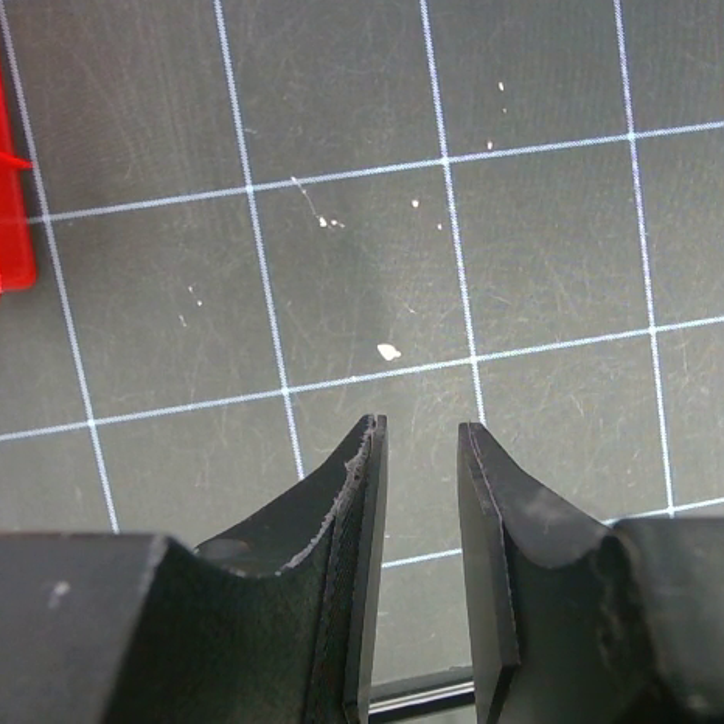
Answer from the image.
Could you work out how far sideways the hand needs to shift to line up with the white strip at pixel (x=297, y=452)? I need it in centimeters. A rough figure will do.
Left: 7 centimetres

Tell me how far into the scene the white strip at pixel (x=297, y=452) sits, measured from the camera. I need it in centimeters. A rough figure will do.
34 centimetres

